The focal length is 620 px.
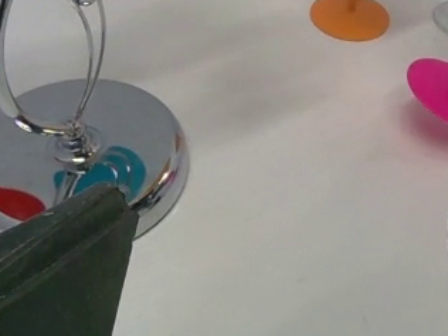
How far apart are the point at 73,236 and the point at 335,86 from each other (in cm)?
40.8

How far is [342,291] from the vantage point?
38.0 centimetres

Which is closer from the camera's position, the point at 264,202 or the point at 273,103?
the point at 264,202

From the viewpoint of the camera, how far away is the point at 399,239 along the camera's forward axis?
1.323 feet

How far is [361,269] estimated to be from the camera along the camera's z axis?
0.389 m

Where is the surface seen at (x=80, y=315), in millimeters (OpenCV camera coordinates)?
(-27, 28, 123)

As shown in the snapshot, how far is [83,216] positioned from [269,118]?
36.0 centimetres

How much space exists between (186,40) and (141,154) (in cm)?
14.8

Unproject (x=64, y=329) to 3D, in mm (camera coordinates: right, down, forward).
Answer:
(-28, 29, 117)

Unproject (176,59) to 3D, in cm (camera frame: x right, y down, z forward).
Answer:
(-3.9, -9.2, 52.2)

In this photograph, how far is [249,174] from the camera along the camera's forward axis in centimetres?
44.1

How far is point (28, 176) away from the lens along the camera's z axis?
41.8 cm

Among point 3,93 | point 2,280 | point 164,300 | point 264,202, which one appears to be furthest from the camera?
point 264,202

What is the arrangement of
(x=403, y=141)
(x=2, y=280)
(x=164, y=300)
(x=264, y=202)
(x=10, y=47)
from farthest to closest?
(x=10, y=47) > (x=403, y=141) > (x=264, y=202) > (x=164, y=300) > (x=2, y=280)

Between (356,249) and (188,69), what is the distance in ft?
0.693

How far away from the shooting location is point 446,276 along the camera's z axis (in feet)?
1.261

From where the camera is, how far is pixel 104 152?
0.429m

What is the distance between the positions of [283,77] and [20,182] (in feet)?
0.710

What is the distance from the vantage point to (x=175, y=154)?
1.428 ft

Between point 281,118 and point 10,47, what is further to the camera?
point 10,47

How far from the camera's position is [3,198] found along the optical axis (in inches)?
16.04

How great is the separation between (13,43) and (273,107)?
0.742 feet

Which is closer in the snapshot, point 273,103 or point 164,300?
point 164,300
